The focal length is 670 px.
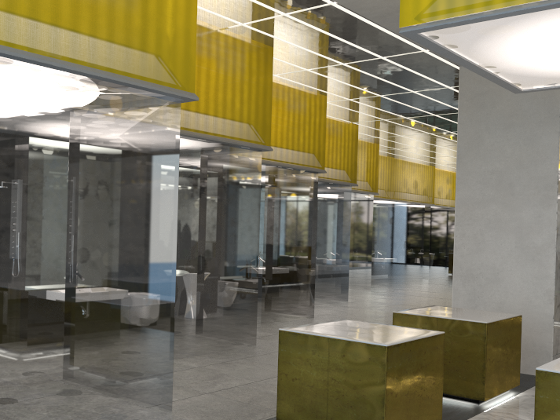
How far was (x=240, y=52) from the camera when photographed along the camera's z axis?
12724 millimetres

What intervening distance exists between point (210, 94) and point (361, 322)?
517 cm

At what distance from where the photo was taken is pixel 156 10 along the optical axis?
304 inches

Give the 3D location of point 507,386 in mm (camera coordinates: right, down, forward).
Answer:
(3152, 2534, 10423)

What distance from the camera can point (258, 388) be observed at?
975 centimetres

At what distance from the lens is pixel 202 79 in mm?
11790

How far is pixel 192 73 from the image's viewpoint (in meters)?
8.26

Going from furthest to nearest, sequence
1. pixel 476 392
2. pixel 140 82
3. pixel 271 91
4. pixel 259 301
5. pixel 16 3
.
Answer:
1. pixel 259 301
2. pixel 271 91
3. pixel 476 392
4. pixel 140 82
5. pixel 16 3

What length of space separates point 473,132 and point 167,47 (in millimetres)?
6962

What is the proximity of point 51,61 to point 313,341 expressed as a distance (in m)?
4.10

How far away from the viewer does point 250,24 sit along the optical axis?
12.1 m

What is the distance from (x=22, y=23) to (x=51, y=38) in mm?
358

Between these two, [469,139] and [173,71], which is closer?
[173,71]

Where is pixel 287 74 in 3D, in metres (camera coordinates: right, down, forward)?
(0.12, -3.13, 15.95)

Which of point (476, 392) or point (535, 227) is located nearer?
point (476, 392)

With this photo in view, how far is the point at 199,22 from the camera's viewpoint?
38.4 feet

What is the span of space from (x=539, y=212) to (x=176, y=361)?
657 cm

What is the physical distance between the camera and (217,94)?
12139 mm

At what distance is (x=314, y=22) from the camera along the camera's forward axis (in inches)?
475

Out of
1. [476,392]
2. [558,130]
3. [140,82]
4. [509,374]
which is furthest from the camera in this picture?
[558,130]

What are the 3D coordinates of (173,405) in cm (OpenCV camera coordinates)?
(-136, 249, 840)

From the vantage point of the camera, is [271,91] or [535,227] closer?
[535,227]

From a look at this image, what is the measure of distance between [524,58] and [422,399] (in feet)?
12.5
